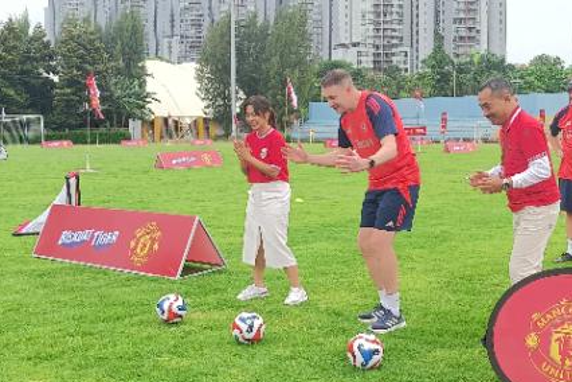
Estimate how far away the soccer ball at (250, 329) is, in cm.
642.2
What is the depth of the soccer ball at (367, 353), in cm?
574.6
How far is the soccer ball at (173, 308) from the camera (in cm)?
709.8
